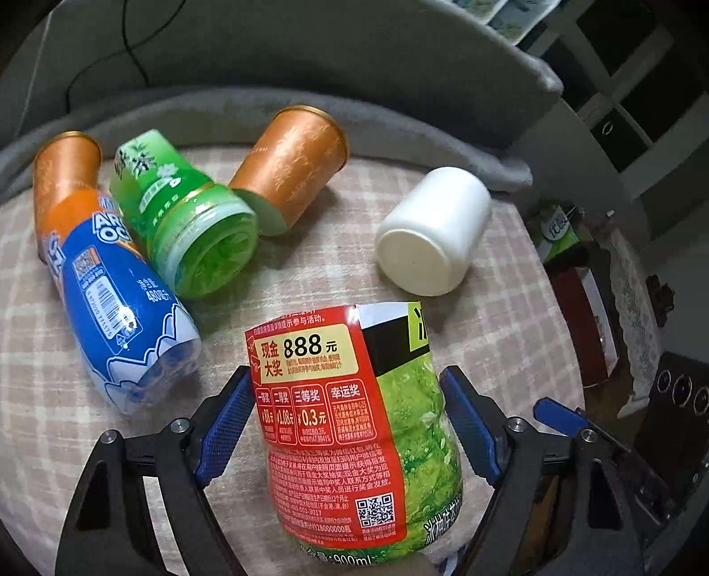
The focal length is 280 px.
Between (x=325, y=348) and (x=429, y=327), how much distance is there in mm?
154

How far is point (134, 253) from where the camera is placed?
11.1cm

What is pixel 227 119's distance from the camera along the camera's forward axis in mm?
191

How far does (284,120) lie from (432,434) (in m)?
0.205

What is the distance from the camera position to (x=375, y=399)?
0.245 feet

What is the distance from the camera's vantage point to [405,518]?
6.1 centimetres

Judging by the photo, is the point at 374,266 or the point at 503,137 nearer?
the point at 374,266

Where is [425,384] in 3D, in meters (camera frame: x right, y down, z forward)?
(0.024, 0.032, 0.085)

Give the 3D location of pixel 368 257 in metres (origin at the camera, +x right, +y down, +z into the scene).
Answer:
(0.012, -0.024, 0.222)

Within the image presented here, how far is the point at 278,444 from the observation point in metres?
0.078

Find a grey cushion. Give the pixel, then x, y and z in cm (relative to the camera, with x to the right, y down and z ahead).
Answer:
[309,65], at (-4.2, -21.7, 19.9)

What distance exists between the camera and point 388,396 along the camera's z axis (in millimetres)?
76

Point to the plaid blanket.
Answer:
(510,320)

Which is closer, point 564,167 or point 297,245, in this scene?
point 297,245

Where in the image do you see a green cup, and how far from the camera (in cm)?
(184, 221), 11.2 cm

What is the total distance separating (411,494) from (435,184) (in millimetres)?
198

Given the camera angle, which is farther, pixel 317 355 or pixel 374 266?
pixel 374 266

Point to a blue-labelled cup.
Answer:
[126, 320]

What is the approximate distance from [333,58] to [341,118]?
2.69 inches

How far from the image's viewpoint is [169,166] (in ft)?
0.408

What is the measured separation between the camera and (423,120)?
0.295m

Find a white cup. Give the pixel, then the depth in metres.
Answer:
[432, 233], 0.164 metres
